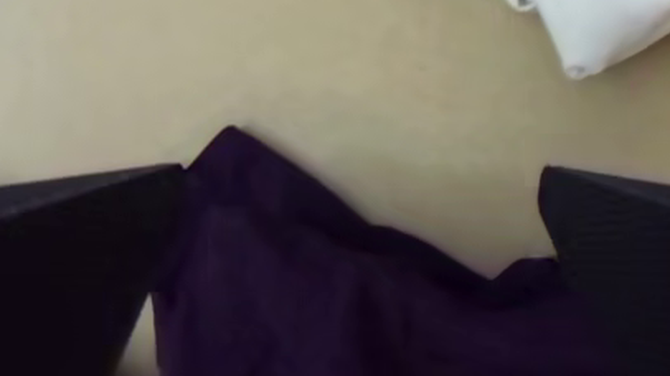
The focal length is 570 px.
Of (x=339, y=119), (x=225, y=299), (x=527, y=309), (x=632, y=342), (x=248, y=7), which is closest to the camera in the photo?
(x=632, y=342)

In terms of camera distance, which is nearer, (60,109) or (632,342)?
(632,342)

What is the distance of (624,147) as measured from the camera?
25.7 cm

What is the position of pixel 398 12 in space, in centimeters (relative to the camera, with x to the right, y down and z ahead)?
(3.5, -9.7, 30.4)

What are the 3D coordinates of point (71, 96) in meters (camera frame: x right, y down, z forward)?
(-0.172, -0.051, 0.339)

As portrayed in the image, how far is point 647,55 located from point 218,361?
267 millimetres

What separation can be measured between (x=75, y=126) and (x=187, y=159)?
0.087 meters

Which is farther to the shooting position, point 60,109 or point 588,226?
point 60,109

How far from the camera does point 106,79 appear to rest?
0.336 m

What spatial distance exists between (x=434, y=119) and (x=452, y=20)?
59 mm

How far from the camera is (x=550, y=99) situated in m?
0.272

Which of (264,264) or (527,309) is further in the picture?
(264,264)

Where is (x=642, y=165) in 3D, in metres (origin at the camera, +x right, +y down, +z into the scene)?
(0.151, -0.004, 0.253)

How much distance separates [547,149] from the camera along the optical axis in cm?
26.7

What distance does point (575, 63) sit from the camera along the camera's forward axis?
235 mm

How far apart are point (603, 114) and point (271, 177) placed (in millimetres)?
170

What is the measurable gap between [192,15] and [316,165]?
0.130 m

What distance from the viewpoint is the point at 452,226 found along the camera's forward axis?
0.882 ft

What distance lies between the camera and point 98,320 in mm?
83

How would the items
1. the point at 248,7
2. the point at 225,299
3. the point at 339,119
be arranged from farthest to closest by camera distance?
1. the point at 248,7
2. the point at 339,119
3. the point at 225,299

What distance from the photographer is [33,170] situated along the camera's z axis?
33.0 centimetres

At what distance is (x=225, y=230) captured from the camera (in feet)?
0.910

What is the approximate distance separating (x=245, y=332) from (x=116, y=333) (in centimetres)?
17.3
